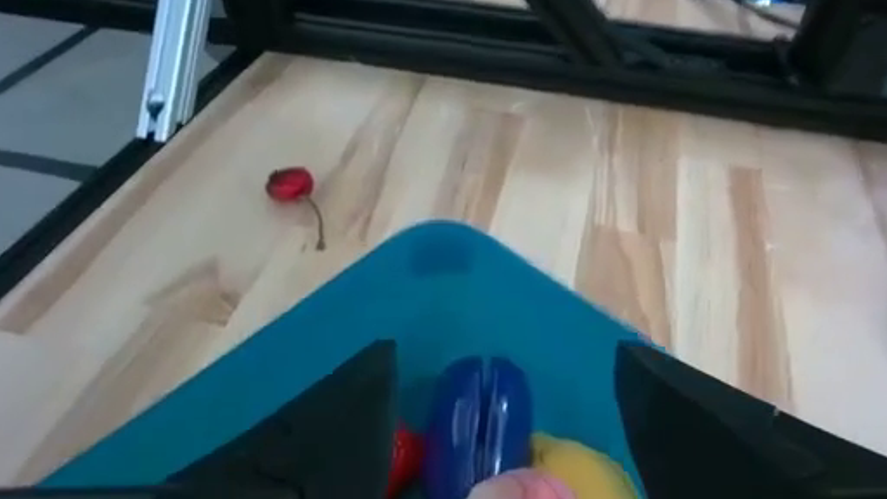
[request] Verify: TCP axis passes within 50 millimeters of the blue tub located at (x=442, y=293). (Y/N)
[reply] Y.
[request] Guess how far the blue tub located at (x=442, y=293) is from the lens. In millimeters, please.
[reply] Roughly 189 millimeters.
